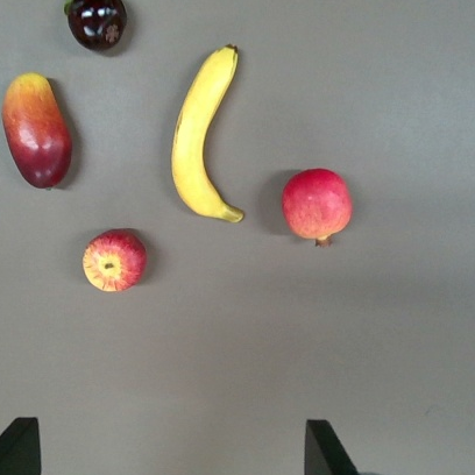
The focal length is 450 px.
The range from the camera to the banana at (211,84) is 47.8 centimeters.
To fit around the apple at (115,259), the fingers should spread 7.2 centimeters.
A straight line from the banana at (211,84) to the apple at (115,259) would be 21.4 centimeters long.
